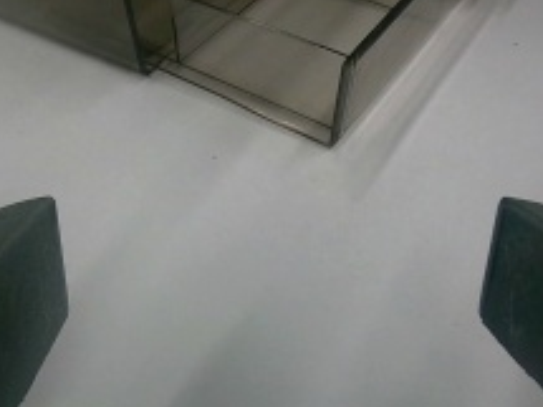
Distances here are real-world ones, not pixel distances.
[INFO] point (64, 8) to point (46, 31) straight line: 0.021 m
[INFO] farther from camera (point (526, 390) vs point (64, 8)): Point (64, 8)
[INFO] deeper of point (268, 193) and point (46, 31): Point (46, 31)
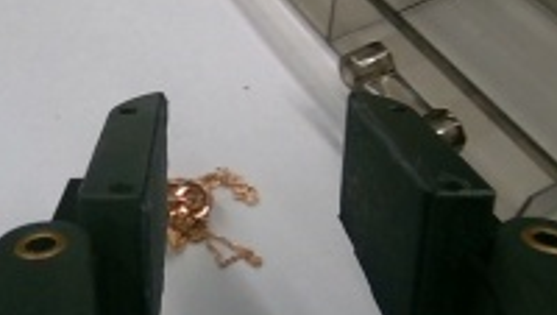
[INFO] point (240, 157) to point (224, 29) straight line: 0.048 m
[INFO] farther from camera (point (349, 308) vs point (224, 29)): Point (224, 29)
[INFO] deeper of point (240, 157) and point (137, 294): Point (240, 157)
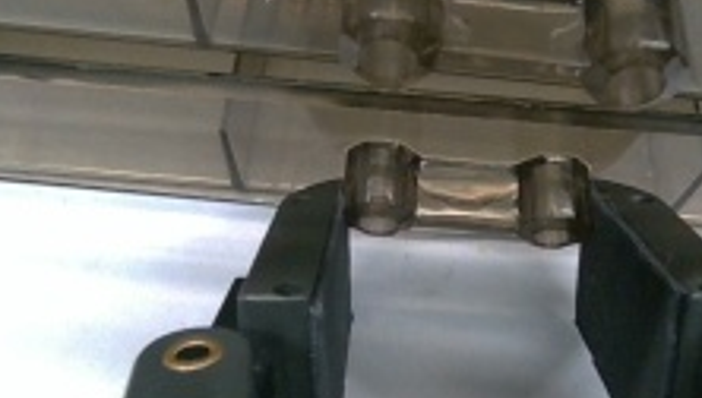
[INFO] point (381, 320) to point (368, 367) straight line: 0.008 m
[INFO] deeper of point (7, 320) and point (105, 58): Point (7, 320)
